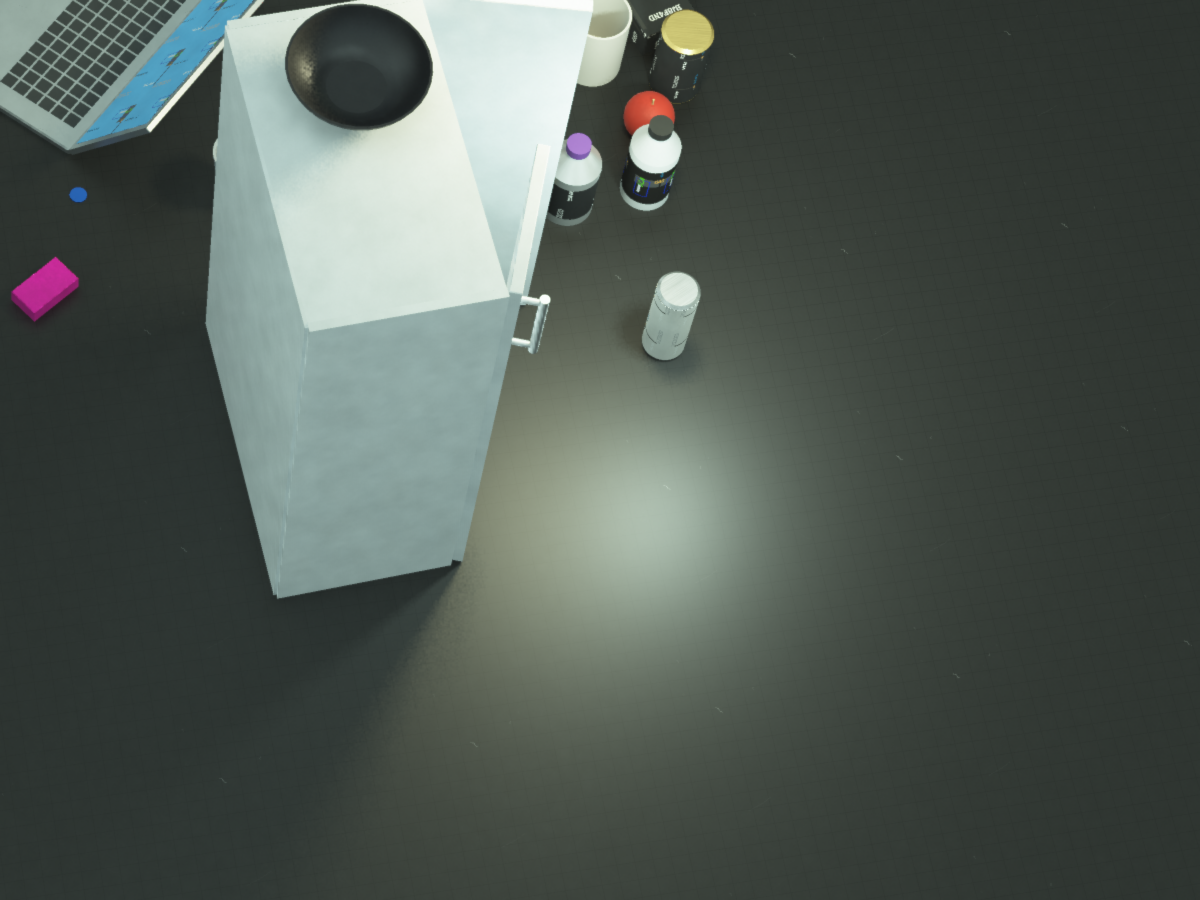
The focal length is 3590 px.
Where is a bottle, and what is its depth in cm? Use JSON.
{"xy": [650, 164], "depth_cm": 436.2}
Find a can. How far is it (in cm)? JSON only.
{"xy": [671, 315], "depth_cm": 426.0}
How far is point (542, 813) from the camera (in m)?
4.08
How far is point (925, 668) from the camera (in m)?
4.22
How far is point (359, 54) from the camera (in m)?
3.73
